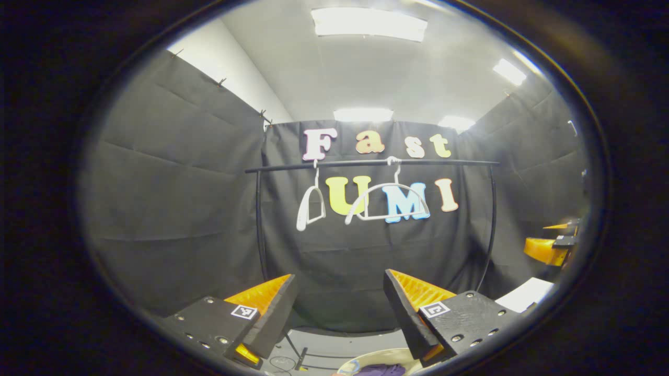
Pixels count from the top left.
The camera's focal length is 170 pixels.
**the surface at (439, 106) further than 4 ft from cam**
yes

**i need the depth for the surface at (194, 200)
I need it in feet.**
around 2.1 ft

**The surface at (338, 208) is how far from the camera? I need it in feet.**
around 4.0 ft

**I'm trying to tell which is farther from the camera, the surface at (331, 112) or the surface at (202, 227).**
the surface at (331, 112)

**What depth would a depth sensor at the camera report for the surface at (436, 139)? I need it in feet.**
around 4.3 ft

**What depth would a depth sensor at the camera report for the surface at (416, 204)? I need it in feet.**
around 3.8 ft

